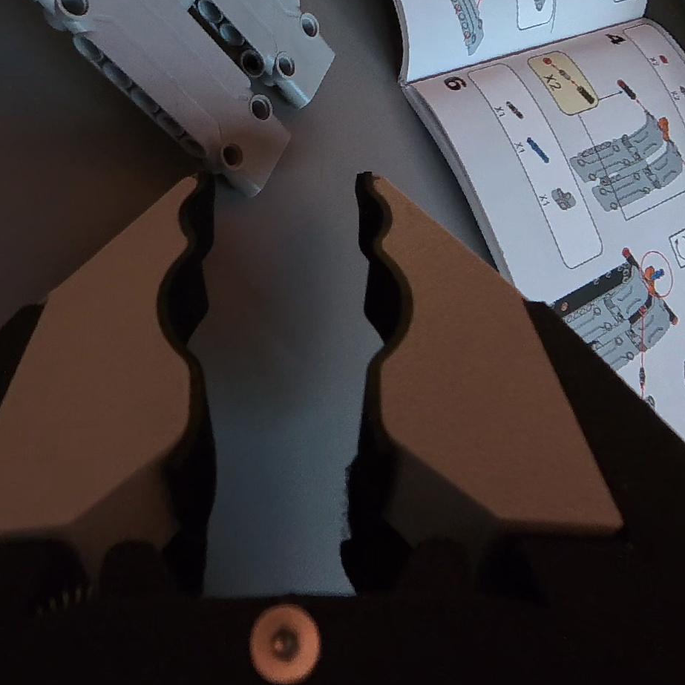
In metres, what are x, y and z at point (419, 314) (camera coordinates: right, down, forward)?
(0.011, -0.005, 0.093)

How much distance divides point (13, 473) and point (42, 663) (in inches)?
0.93

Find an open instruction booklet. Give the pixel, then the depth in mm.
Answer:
(508, 10), 182 mm

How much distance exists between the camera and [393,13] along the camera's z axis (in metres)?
0.179

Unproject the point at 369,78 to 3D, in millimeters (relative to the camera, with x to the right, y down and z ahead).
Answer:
(8, -82, 172)

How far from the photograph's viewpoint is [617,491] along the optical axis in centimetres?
7.3

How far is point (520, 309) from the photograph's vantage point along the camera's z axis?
95mm

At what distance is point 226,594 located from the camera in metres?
0.141

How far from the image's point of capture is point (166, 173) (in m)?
0.143

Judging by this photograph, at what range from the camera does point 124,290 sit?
0.093 metres

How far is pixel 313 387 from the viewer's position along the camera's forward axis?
0.154 metres

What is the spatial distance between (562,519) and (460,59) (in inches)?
6.15

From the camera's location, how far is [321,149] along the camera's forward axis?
16.2cm
